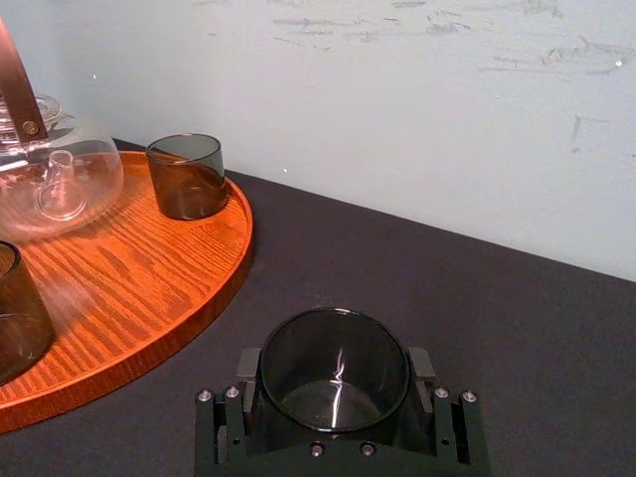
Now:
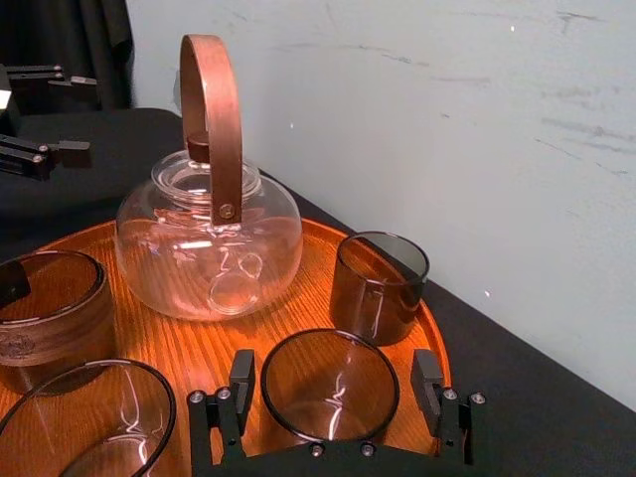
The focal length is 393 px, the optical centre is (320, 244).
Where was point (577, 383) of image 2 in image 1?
[348, 206]
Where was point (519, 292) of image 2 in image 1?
[301, 159]
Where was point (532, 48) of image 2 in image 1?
out of view
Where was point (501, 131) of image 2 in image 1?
[251, 37]
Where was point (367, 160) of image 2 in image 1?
[167, 89]
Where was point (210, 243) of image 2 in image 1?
[25, 162]
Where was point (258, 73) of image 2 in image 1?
[41, 28]
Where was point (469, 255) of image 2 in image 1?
[263, 144]
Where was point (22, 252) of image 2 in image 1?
out of view
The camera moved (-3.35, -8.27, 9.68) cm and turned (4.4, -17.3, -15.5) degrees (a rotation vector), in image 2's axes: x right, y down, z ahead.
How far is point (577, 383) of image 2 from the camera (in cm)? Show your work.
In image 1: (348, 206)
Lens distortion: small
Corrected for the turn = (348, 206) rotated by (-4.4, 17.3, 15.5) degrees = (478, 261)
Shift in y = 261 - 383 = -122 px
Pixels from centre = 261 - 244 = 17 px
Depth = (focal length × move down - pixels from centre × move ahead) / shift = (393 × (-8.27) - 17 × 9.68) / (-122) = (-3250.11 - 164.56) / (-122) = -3414.67 / (-122) = 28.0 cm
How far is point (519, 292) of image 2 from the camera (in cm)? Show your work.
In image 1: (301, 159)
Lens distortion: small
Corrected for the turn = (301, 159) rotated by (-4.4, 17.3, 15.5) degrees = (440, 202)
Shift in y = 202 - 292 = -90 px
Pixels from centre = 202 - 244 = -42 px
Depth = (focal length × move down - pixels from centre × move ahead) / shift = (393 × (-8.27) - (-42) × 9.68) / (-90) = (-3250.11 - (-406.56)) / (-90) = -2843.55 / (-90) = 31.6 cm
